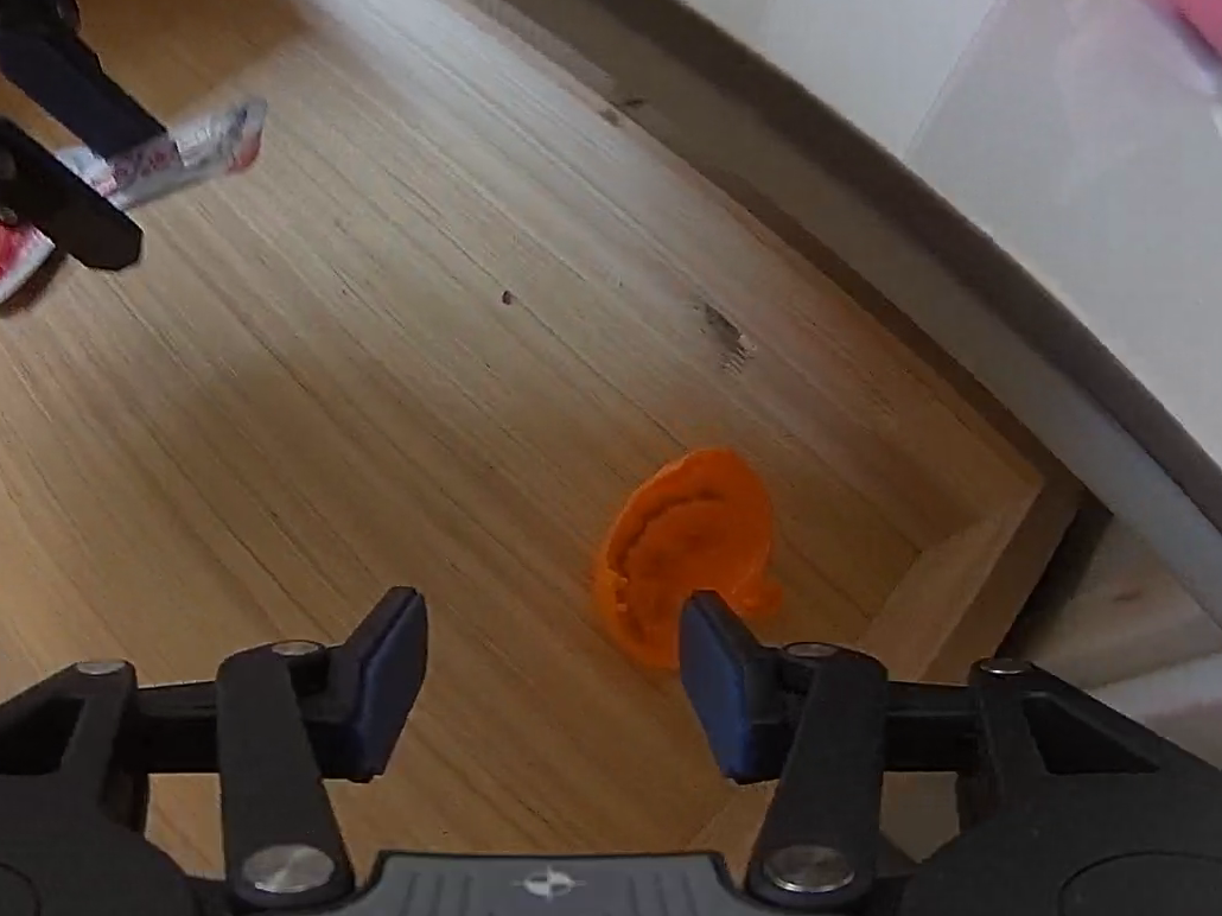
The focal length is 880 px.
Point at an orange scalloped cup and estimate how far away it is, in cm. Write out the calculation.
Location: (699, 527)
Opposite edges: (597, 608), (771, 509)
Apparent size = √((771 − 597)² + (608 − 509)²) = 200 px
Actual size ≈ 5.9 cm
Depth = focal length × actual size / apparent size = 880 × 5.9 / 200 = 26.0 cm
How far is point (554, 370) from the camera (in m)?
0.277
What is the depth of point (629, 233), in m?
0.288
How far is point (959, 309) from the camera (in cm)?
10.5
